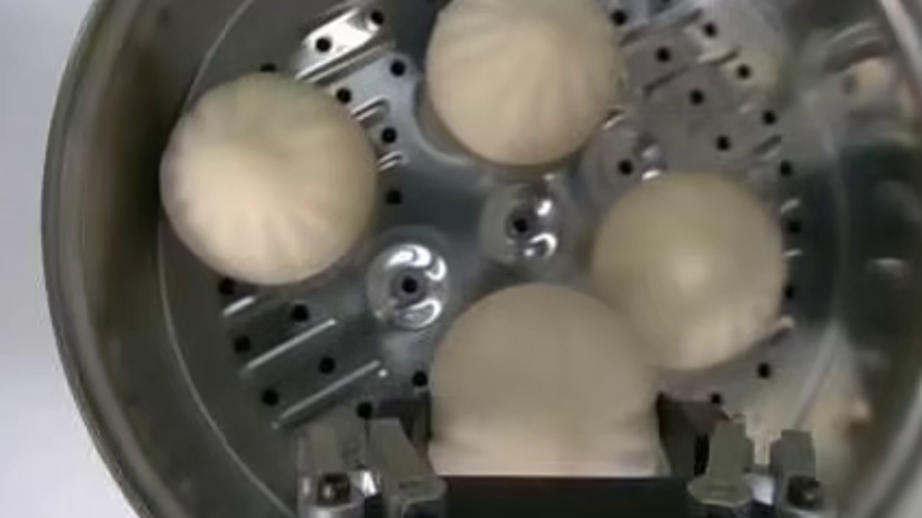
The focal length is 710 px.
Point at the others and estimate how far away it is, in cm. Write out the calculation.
Location: (267, 176)
Endpoints: (195, 107), (342, 254)
Apparent size = sqrt((342 - 195)^2 + (254 - 107)^2) = 208 px
Real size ≈ 7.1 cm
Distance from the camera = focal length * real size / apparent size = 710 * 7.1 / 208 = 24.2 cm
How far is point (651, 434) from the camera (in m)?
0.223
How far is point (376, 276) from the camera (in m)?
0.282
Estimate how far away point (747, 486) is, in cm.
15.5
